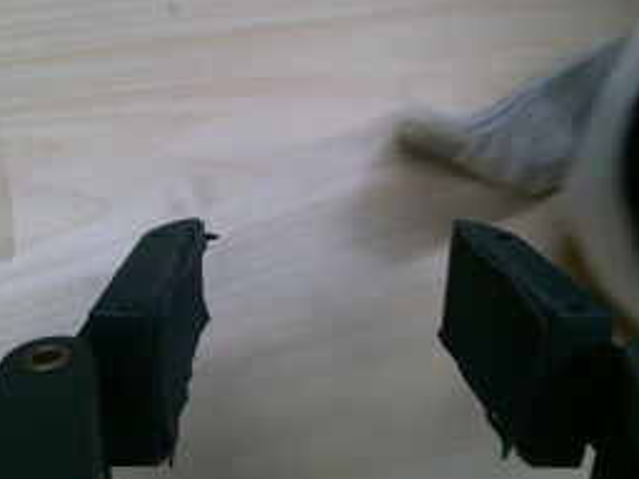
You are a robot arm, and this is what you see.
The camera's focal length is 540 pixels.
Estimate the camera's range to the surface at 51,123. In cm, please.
Around 14.1cm.
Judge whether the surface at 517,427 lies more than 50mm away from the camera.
Yes.
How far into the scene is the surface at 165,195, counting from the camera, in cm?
Around 13.7cm.
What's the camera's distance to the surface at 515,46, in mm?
Around 185mm.
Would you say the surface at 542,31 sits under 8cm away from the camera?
No.
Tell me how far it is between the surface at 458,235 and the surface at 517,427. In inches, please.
Around 1.3in.
